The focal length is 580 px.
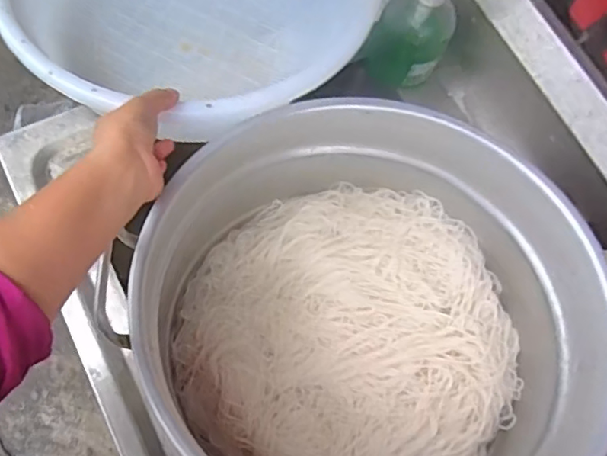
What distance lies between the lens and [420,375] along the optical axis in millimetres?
649

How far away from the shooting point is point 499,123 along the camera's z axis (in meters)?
0.759

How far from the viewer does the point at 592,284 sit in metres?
0.599

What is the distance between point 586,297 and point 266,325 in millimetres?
328

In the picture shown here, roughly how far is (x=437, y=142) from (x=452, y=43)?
0.173 meters

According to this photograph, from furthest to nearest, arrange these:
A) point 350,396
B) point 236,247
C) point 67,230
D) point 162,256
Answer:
point 236,247
point 350,396
point 162,256
point 67,230

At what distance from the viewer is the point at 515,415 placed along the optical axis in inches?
26.14

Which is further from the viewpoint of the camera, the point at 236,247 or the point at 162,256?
the point at 236,247

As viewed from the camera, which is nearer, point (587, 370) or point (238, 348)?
point (587, 370)

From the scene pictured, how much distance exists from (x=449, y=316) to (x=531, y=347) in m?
0.092

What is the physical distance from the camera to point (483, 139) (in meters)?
0.658

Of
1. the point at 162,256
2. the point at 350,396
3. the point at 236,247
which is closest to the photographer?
the point at 162,256

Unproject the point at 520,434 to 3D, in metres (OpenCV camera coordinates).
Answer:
(0.219, 0.217, 0.626)

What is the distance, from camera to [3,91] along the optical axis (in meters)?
1.568

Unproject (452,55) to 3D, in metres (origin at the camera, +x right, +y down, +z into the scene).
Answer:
(0.178, -0.211, 0.784)

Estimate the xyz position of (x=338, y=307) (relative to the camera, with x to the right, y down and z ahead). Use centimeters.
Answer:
(3.6, 9.4, 66.9)

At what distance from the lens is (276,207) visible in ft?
2.489

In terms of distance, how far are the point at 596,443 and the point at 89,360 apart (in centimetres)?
47.3

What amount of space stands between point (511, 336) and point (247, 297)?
0.307 metres

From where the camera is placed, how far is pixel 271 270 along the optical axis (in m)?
0.712

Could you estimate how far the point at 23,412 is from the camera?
1.245 meters

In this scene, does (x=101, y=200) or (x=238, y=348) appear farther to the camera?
(x=238, y=348)

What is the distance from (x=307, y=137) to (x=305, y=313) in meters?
0.201
